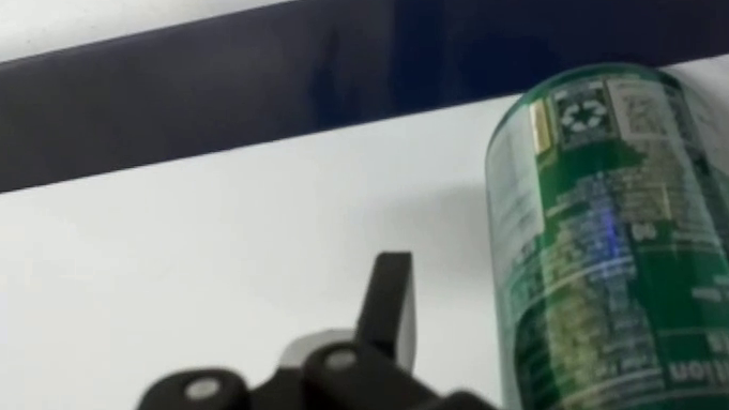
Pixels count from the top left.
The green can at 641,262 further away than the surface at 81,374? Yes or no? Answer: No.
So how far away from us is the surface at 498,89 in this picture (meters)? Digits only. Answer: 0.182
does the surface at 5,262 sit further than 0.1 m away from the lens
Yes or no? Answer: Yes.
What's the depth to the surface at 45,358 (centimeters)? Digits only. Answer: 25.6
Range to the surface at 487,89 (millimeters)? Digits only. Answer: 184
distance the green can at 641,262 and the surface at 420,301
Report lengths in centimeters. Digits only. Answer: 10.4
